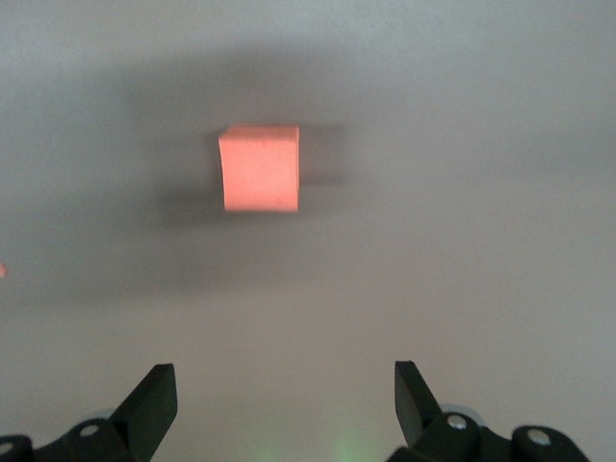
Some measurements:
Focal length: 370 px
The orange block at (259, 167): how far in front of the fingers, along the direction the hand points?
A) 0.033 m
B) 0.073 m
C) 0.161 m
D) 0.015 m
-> C)
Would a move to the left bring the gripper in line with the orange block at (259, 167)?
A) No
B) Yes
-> B)
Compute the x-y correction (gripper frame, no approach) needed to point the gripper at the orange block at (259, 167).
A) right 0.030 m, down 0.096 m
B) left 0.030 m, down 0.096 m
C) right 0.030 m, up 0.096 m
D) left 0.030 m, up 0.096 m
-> D)
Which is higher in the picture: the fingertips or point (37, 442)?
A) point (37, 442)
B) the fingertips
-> B)
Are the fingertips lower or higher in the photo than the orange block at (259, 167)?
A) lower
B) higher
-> A)
